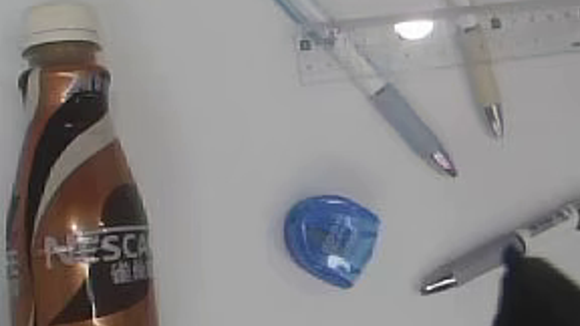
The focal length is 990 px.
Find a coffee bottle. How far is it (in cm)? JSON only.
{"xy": [79, 226], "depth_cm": 37.8}
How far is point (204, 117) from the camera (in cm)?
45.3
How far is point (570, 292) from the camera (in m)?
0.108
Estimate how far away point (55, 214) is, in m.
0.379
